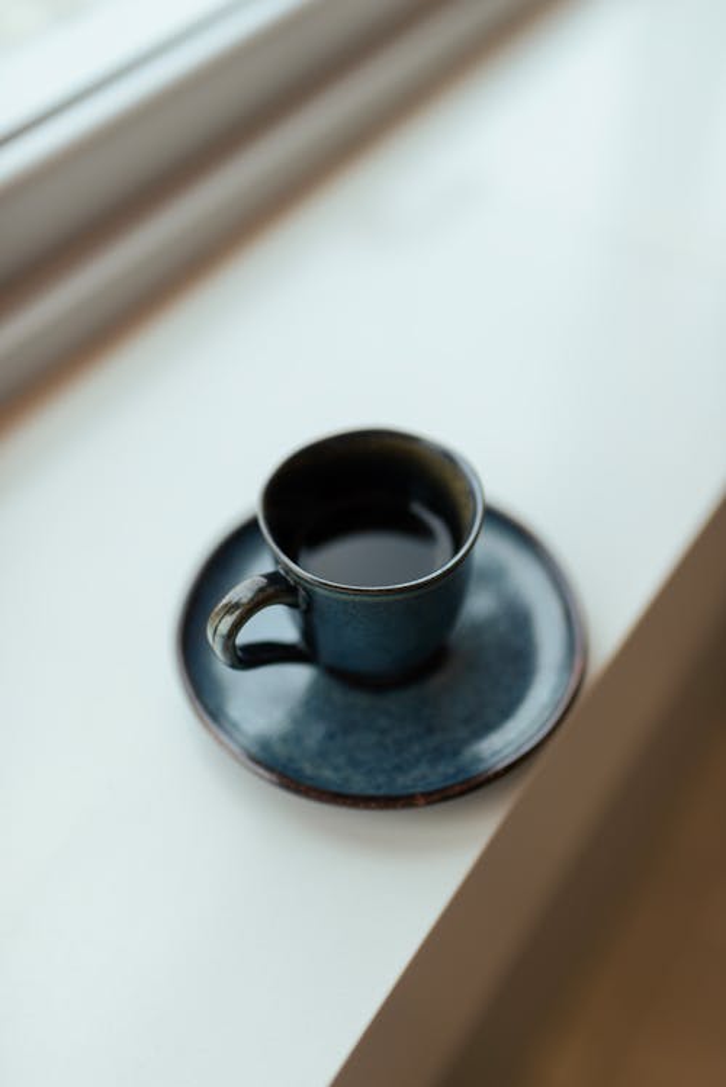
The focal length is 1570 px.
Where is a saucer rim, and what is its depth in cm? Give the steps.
Location: (400, 796)
Edges: (196, 714), (585, 671)
Size in pixels = √((585 - 196)² + (714 - 671)²) = 391 px
Actual size ≈ 13.2 cm
Depth = focal length × actual size / size in pixels = 1570 × 13.2 / 391 = 53.0 cm
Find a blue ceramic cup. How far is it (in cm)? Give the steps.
Location: (359, 555)
Edges: (243, 668), (452, 453)
Size in pixels = √((452 - 243)² + (668 - 453)²) = 300 px
Actual size ≈ 10.4 cm
Depth = focal length × actual size / size in pixels = 1570 × 10.4 / 300 = 54.4 cm
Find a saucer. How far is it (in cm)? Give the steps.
Location: (411, 719)
Edges: (196, 710), (582, 661)
Size in pixels = √((582 - 196)² + (710 - 661)²) = 389 px
Actual size ≈ 13.7 cm
Depth = focal length × actual size / size in pixels = 1570 × 13.7 / 389 = 55.3 cm
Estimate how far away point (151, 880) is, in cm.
52.2
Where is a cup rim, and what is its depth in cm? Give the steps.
Location: (397, 587)
Edges: (263, 534), (484, 497)
Size in pixels = √((484 - 263)² + (534 - 497)²) = 224 px
Actual size ≈ 7.3 cm
Depth = focal length × actual size / size in pixels = 1570 × 7.3 / 224 = 51.2 cm
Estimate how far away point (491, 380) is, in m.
0.679
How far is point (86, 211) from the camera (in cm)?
70.1
